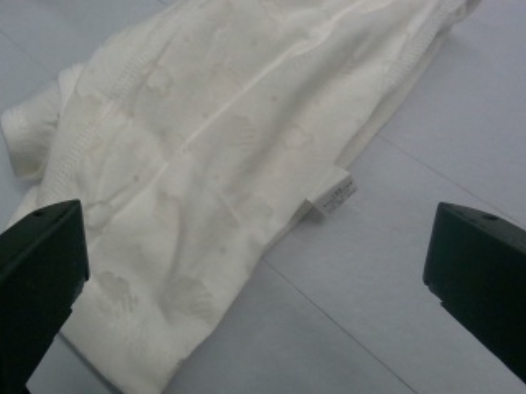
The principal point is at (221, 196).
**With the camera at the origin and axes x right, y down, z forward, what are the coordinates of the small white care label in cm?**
[5.0, -0.4, 15.5]

